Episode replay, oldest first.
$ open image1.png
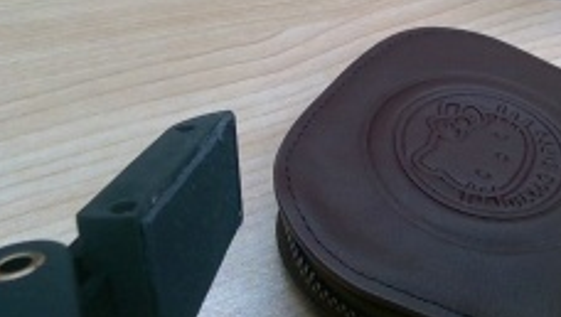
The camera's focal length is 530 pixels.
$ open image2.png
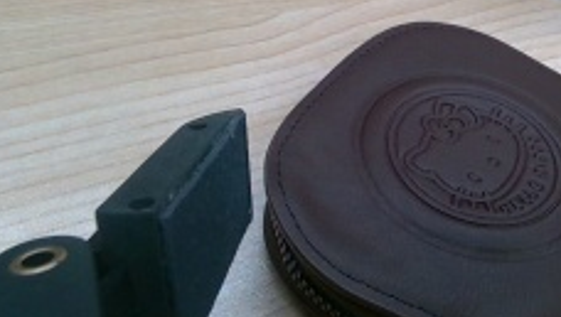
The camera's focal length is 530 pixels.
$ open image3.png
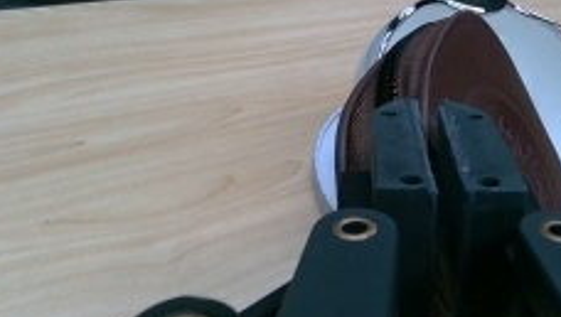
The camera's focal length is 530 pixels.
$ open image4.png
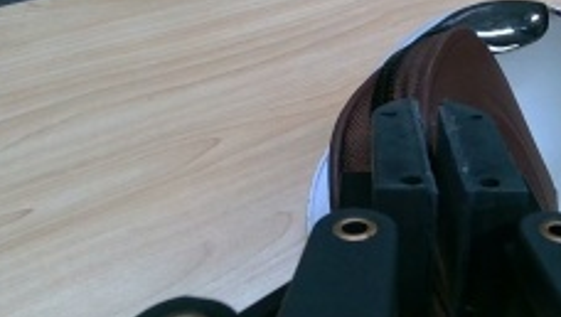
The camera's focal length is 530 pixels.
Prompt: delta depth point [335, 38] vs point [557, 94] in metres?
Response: 0.138 metres

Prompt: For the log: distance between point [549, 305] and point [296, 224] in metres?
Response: 0.222 metres

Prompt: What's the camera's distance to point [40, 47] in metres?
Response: 0.367 metres

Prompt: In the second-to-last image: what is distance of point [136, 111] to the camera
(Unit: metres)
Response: 0.371 metres

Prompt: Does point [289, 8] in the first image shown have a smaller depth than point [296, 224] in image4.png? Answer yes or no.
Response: Yes

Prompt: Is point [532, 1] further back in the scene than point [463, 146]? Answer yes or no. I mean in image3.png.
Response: Yes

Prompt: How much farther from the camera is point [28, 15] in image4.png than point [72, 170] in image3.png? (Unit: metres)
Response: 0.057 metres

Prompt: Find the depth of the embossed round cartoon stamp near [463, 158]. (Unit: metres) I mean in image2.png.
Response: 0.135 metres

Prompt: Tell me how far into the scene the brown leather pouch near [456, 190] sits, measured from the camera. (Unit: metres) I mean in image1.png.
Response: 0.129 metres

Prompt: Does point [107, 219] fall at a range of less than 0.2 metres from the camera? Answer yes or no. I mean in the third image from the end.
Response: Yes

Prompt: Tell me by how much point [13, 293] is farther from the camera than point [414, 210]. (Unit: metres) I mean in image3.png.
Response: 0.196 metres

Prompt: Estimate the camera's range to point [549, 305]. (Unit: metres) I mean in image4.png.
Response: 0.058 metres

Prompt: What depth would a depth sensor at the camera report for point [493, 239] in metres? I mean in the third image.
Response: 0.075 metres

